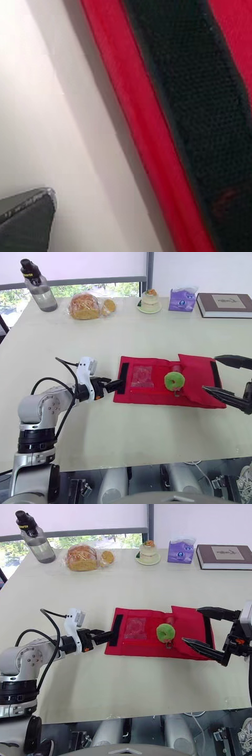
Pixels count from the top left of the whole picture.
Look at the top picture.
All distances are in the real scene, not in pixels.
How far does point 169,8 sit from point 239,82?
25 millimetres

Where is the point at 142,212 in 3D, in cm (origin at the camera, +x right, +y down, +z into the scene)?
(0.4, 1.9, 10.7)

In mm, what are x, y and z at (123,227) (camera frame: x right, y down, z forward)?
(0, 22, 104)

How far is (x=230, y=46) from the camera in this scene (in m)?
0.121

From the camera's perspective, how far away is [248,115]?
4.50 inches

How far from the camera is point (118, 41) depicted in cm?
11.3

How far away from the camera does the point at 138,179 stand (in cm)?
11.1

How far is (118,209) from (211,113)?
0.030m

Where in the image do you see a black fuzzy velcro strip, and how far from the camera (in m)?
(212, 154), 0.108 m

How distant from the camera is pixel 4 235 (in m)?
0.076

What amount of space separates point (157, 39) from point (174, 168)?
30 mm

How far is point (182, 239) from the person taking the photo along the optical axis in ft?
0.331

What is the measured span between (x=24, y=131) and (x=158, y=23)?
0.129 feet

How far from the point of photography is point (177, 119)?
0.109m

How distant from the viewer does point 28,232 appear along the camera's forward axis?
0.084m
